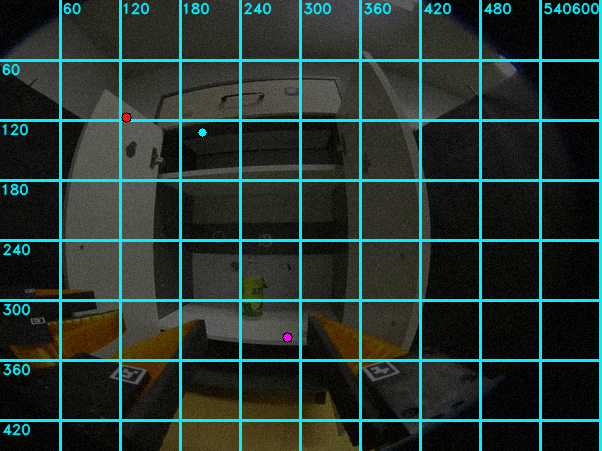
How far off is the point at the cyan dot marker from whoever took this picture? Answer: 50.0 centimetres.
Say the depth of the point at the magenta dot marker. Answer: 46.2 centimetres.
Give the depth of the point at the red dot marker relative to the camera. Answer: 29.3 centimetres.
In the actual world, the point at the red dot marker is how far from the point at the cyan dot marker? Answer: 22.8 centimetres.
